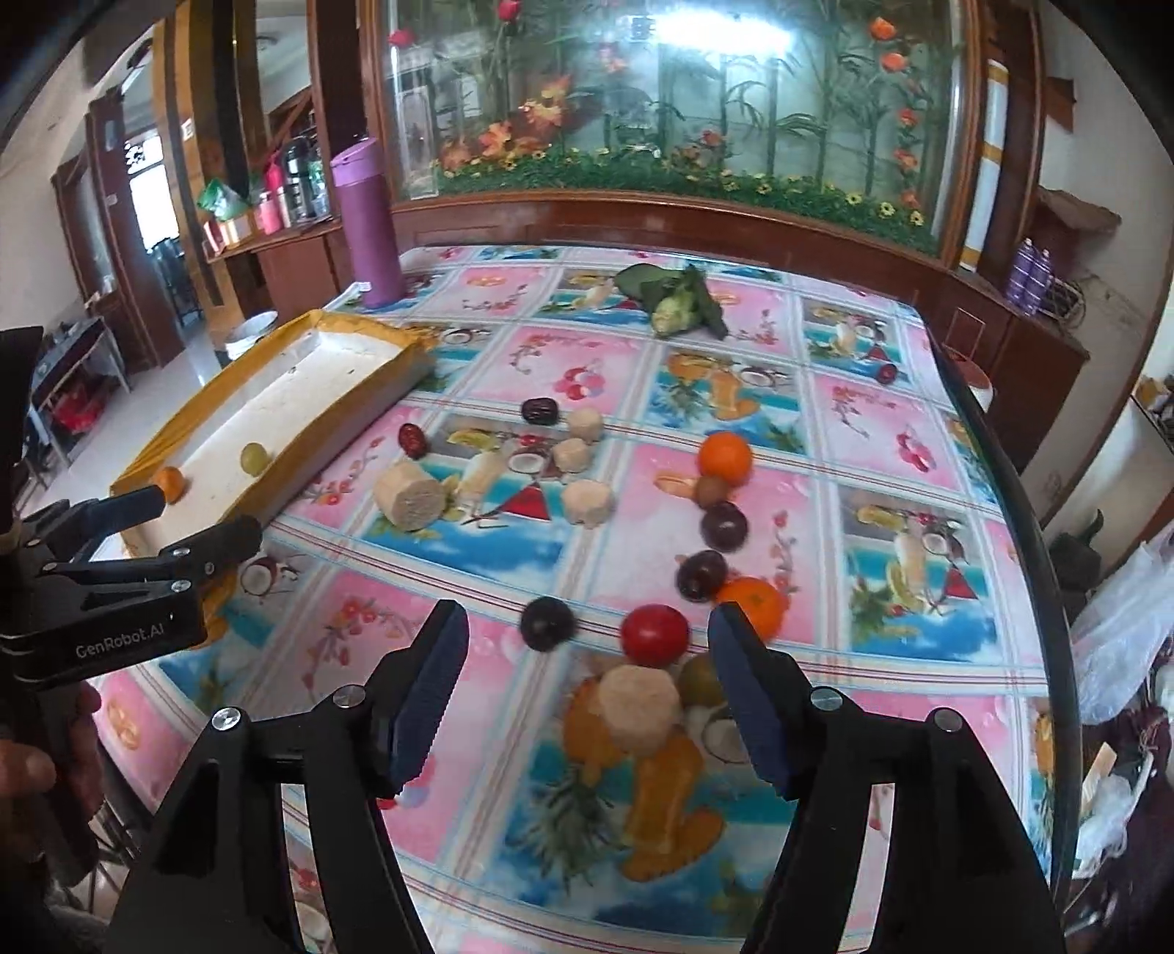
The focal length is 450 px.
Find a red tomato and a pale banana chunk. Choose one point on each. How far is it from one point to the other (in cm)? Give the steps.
Red tomato: at (654, 635), depth: about 18.7 cm
Pale banana chunk: at (636, 706), depth: about 15.9 cm
Offset across the image: about 2.3 cm
Depth offset = 18.7 - 15.9 = 2.8 cm
Distance = sqrt(offset across the image^2 + depth offset^2) = sqrt(2.3^2 + 2.8^2) = 3.6 cm
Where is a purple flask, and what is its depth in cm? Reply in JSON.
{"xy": [364, 219], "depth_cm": 42.3}
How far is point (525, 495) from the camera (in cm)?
27.7
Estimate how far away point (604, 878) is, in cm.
13.1
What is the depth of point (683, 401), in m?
0.340
